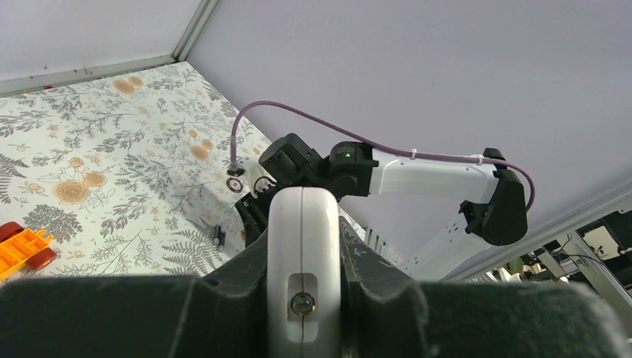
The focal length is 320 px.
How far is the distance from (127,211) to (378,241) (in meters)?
0.696

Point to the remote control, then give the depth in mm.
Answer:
[302, 253], 76 mm

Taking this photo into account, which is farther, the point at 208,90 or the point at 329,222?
the point at 208,90

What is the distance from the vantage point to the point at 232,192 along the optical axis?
692 millimetres

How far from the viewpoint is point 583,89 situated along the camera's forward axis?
2.244 ft

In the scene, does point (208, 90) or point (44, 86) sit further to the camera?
point (208, 90)

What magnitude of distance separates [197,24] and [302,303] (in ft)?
3.043

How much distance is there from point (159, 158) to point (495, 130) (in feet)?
2.475

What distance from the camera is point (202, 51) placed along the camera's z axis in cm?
87.6

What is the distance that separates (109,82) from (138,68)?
0.117 m

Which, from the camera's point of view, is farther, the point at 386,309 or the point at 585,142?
the point at 585,142

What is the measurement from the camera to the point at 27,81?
0.532m

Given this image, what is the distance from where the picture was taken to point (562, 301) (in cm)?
3.3

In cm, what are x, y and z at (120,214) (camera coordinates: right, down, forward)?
(-30.7, 5.0, 49.5)

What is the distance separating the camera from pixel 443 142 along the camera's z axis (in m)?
0.815

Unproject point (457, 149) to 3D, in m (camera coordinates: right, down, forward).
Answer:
(0.358, -0.084, 0.813)

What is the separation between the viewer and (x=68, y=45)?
56.6 centimetres

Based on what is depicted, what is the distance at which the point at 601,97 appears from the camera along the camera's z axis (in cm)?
68.0
